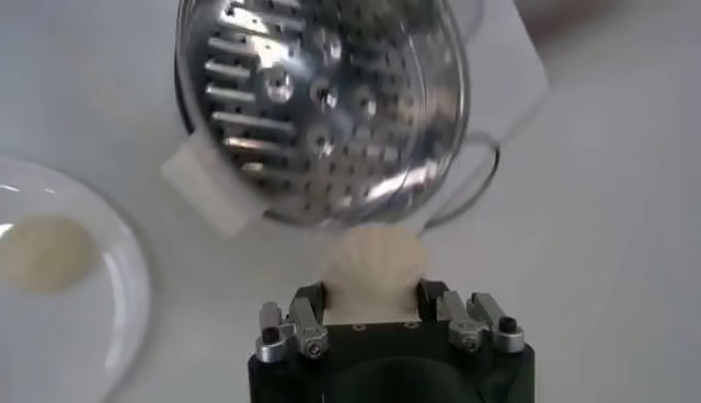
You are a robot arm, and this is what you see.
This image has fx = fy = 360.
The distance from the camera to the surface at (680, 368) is 88.9 cm.
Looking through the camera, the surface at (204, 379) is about 48.5 cm away.
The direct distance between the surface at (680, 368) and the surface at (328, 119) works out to 108.3 cm.
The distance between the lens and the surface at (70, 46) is 41.0 cm.
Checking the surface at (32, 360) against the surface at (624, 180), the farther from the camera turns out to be the surface at (624, 180).
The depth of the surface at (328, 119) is 40.0 cm.
